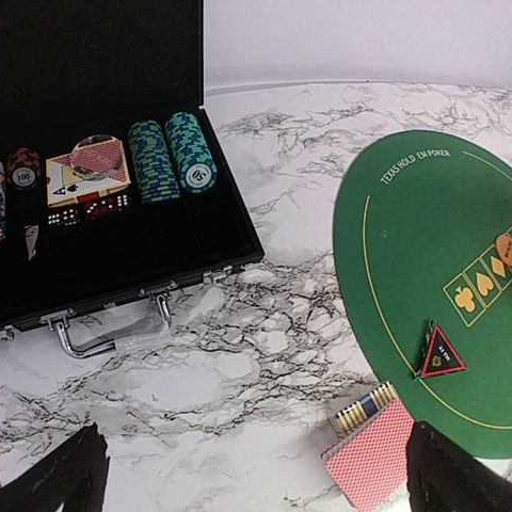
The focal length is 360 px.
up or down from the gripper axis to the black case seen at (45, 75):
up
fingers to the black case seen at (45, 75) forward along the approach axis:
28.6 cm
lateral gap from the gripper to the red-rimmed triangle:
19.8 cm to the right
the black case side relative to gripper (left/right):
left
